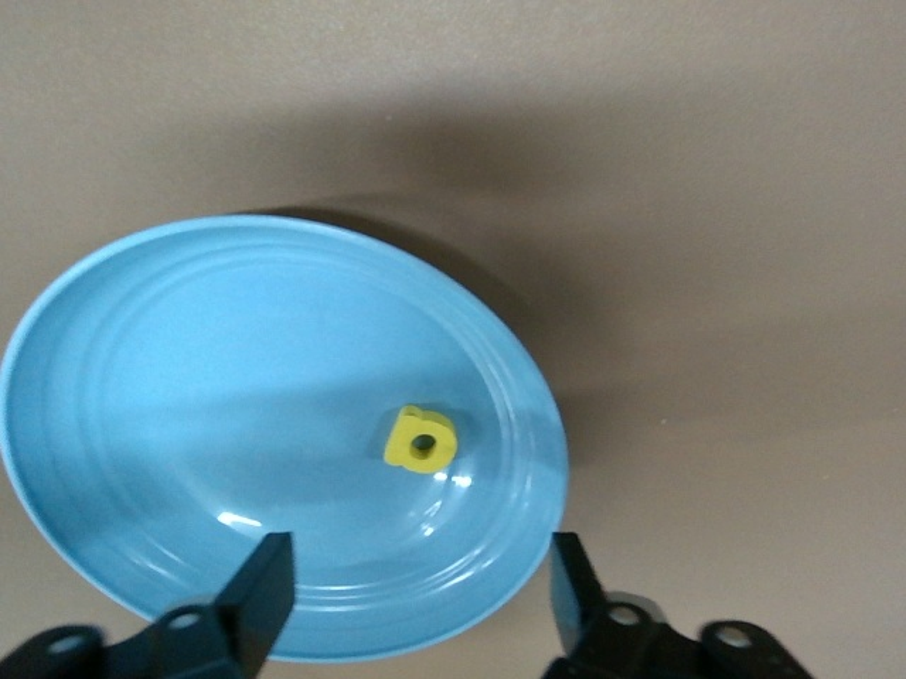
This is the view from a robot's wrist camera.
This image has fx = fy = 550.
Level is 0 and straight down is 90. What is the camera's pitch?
roughly 65 degrees
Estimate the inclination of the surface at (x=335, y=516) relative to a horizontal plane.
roughly 1 degree
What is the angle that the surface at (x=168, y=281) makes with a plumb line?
roughly 70 degrees
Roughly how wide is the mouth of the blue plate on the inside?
roughly 7.4 in
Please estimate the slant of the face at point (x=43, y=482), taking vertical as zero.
roughly 49 degrees
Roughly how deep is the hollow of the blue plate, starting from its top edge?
roughly 0.8 in
